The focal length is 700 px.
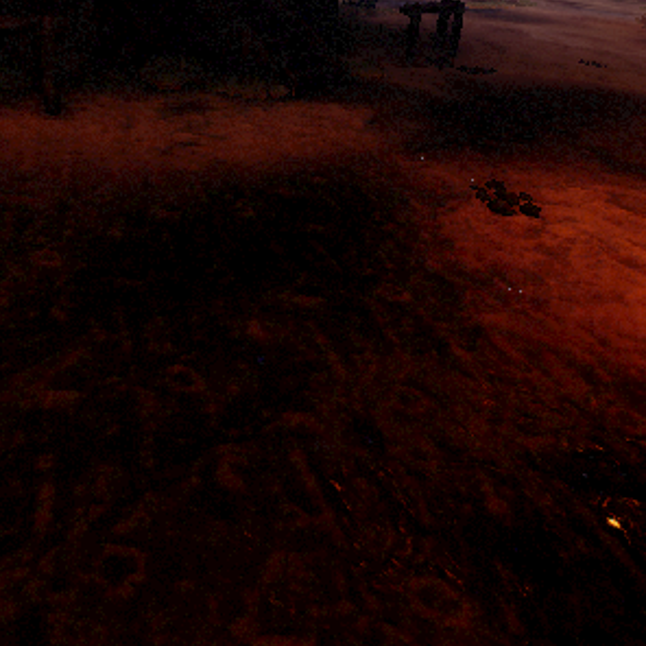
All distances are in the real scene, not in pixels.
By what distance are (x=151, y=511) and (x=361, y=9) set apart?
1575 centimetres

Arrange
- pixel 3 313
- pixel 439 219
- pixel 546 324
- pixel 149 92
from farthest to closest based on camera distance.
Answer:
pixel 149 92 → pixel 439 219 → pixel 546 324 → pixel 3 313

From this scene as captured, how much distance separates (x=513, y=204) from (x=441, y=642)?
3.87 m

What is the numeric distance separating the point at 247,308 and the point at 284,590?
5.46 ft

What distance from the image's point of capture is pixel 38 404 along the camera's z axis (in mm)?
2910

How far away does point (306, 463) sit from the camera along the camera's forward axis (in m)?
2.80

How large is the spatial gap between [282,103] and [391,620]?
6.24 meters

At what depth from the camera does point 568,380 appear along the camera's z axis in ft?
11.4

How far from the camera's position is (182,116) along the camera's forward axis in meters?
6.71

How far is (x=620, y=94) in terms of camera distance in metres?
9.98

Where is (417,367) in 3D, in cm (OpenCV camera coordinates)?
(45, 18, 342)

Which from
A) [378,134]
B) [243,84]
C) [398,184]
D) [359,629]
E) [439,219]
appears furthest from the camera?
[243,84]

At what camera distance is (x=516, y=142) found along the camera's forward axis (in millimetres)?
7070

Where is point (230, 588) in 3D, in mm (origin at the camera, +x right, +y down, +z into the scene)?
(-289, 787, 2322)

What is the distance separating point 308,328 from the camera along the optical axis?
3.62 m

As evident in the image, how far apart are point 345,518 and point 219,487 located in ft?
1.52

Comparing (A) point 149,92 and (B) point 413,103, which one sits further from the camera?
(B) point 413,103

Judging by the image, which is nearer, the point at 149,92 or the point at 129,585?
the point at 129,585

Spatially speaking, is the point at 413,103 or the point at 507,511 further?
the point at 413,103

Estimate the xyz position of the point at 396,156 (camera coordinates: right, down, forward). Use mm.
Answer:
(670, -1560, 6278)

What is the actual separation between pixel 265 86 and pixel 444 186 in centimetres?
326

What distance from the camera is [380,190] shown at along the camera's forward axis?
17.9 feet

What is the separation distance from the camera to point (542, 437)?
10.0 ft
